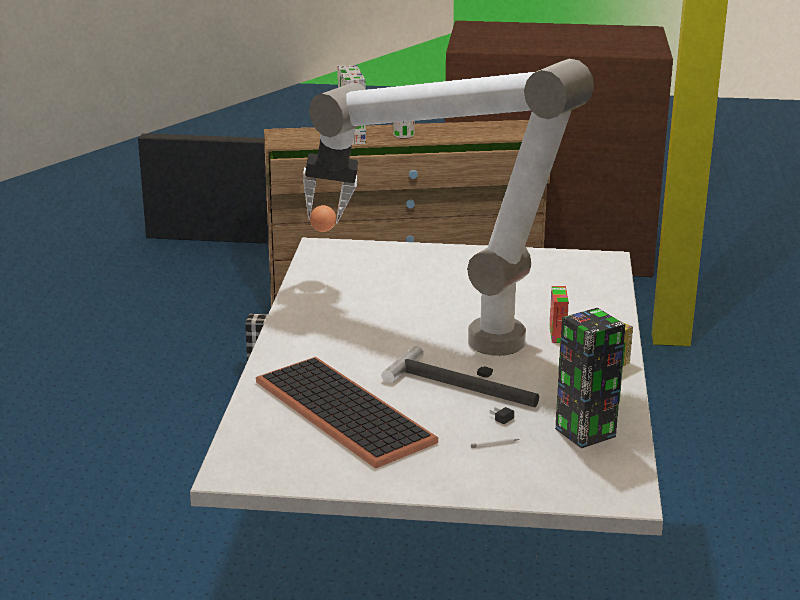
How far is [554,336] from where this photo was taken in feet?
8.342

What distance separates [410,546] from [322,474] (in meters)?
1.204

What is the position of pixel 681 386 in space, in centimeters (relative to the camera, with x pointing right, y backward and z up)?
(84.1, -401.5, -25.9)

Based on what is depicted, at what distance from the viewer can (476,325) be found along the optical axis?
2.536 metres

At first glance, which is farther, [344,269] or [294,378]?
[344,269]

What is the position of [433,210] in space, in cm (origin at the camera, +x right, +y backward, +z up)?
(10.6, -423.1, 28.2)

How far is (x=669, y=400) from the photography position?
3.938 metres

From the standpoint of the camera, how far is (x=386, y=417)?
89.02 inches

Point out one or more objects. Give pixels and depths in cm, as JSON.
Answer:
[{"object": "plug", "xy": [503, 415], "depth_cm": 226.9}, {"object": "hammer", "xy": [455, 378], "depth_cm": 237.9}]

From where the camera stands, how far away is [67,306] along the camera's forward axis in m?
4.498

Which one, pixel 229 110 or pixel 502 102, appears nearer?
pixel 502 102

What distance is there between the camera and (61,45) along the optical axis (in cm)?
563.4

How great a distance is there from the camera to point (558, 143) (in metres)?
2.307

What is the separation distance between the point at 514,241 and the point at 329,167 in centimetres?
41.1

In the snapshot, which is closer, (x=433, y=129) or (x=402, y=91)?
(x=402, y=91)

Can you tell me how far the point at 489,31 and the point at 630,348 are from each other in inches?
97.13

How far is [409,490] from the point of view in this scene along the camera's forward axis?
6.865 ft

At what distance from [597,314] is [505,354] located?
1.150ft
